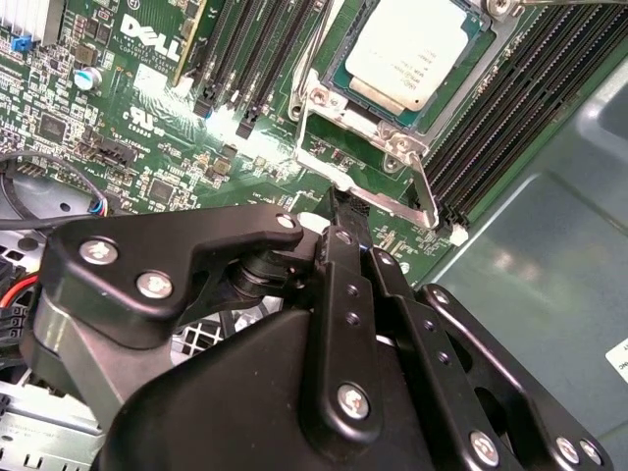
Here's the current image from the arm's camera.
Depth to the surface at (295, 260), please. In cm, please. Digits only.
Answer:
11.3
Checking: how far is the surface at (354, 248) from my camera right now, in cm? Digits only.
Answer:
12.2
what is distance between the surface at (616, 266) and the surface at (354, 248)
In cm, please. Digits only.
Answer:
10.2
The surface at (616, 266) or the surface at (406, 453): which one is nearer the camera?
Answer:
surface at (406, 453)
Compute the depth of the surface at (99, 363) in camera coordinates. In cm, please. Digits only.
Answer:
6.4
